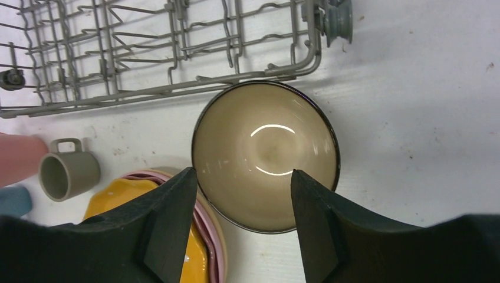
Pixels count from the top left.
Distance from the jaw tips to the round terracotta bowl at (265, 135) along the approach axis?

About 98 mm.

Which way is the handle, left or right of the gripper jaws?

Left.

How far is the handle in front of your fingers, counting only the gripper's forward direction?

About 152 mm.

